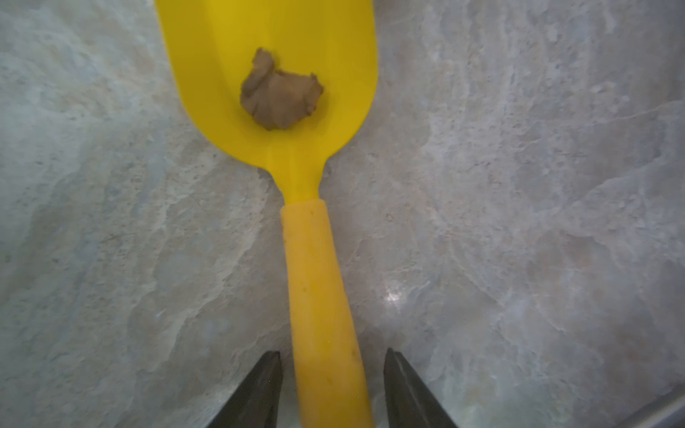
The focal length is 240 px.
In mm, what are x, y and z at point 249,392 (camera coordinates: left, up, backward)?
(26, -48, -73)

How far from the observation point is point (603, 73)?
0.109m

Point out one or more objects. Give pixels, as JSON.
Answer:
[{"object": "yellow hand trowel", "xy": [314, 266]}]

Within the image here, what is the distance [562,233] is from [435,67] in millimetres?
90

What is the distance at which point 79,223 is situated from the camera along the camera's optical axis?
0.285 feet

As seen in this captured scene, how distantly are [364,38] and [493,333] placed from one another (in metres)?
0.122

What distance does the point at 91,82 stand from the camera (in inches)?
3.41

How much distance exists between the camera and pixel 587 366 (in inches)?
4.31

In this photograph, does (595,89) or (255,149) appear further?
(595,89)

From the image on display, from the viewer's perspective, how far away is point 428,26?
3.94 inches

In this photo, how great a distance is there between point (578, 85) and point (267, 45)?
13.5cm

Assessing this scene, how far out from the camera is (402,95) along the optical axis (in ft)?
0.326

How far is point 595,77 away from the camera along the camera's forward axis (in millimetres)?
108

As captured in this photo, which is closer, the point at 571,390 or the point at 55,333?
the point at 55,333

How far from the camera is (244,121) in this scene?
3.29 inches

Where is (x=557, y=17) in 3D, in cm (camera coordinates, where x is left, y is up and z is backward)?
(-9.9, 8.6, -10.6)

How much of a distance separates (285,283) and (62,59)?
11.0 centimetres
